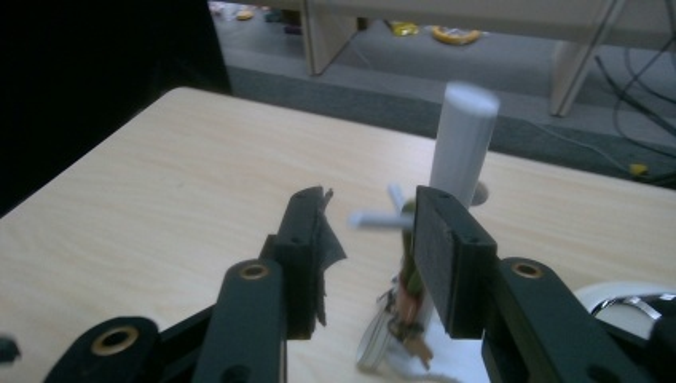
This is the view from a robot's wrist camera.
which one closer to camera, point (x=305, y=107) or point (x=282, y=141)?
That's point (x=282, y=141).
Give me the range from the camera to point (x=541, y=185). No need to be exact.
It's roughly 43 centimetres from the lens.
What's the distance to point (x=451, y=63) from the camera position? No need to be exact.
185 centimetres from the camera.
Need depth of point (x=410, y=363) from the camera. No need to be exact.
30 centimetres from the camera.
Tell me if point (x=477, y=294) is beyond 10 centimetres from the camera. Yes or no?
No.
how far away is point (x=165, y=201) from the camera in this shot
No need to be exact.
45 centimetres, roughly.
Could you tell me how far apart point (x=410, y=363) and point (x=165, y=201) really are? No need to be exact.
The distance is about 35 centimetres.
